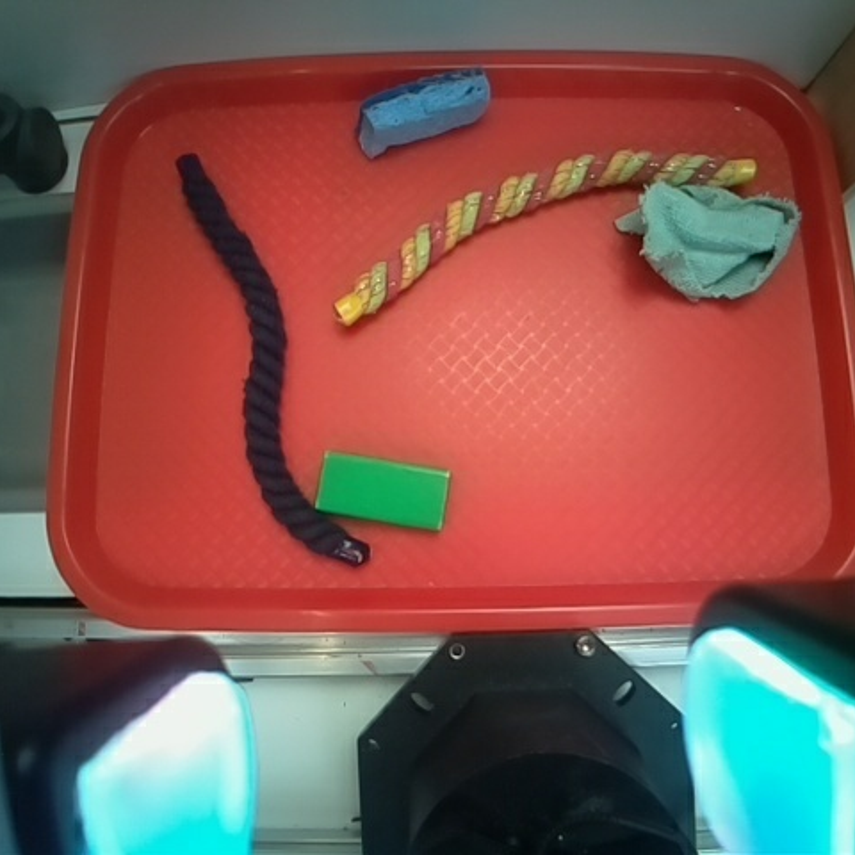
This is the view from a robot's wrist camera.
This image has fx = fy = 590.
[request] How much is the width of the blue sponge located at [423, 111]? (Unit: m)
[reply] ~0.029 m.
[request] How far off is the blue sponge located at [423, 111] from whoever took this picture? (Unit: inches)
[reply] ~11.8 in.
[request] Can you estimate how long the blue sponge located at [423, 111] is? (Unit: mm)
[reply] ~73 mm.
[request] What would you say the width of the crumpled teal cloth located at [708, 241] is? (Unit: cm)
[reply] ~8.3 cm.
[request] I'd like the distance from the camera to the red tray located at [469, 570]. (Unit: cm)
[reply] ~29.1 cm.
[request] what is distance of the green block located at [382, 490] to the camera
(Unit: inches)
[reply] ~11.2 in.
